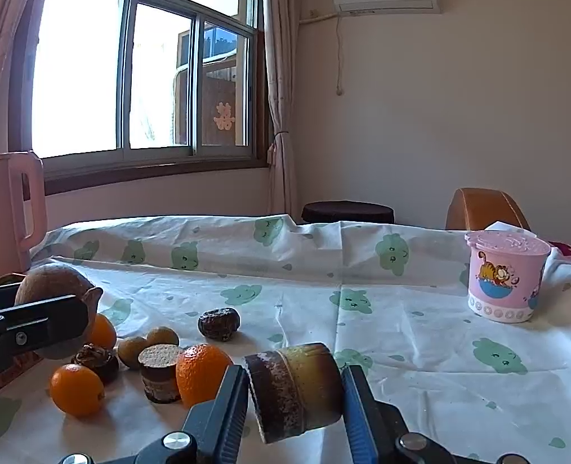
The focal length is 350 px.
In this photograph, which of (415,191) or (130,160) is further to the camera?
(415,191)

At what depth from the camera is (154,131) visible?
68.65 inches

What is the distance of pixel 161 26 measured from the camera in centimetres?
163.8

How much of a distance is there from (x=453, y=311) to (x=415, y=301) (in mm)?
46

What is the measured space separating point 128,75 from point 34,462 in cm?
174.7

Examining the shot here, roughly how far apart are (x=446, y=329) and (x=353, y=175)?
7.643 ft

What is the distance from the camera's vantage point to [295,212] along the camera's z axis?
8.522ft

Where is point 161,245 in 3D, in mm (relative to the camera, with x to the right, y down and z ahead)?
(-183, 17, 490)

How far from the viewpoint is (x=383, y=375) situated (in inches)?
9.00

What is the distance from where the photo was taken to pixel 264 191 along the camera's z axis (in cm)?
251.6

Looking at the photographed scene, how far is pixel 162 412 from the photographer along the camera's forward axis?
190 millimetres

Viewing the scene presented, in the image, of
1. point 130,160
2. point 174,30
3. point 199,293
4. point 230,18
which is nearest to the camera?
point 199,293

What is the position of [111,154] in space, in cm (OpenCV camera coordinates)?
(-81.2, -39.2, 145.8)

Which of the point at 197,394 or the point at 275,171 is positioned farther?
the point at 275,171

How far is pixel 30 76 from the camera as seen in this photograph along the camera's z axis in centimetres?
99.3

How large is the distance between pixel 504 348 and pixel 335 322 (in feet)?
0.543

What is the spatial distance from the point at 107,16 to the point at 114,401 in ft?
5.970

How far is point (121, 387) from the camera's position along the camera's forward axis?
213mm

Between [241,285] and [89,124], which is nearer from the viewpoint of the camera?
[241,285]

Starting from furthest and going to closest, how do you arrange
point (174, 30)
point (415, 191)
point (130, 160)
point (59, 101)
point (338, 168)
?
point (338, 168)
point (415, 191)
point (174, 30)
point (130, 160)
point (59, 101)

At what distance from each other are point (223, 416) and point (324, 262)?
14.32 inches

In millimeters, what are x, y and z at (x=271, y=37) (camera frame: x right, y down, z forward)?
(-102, -1407, 2202)

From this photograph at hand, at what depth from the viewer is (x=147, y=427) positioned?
0.574 ft
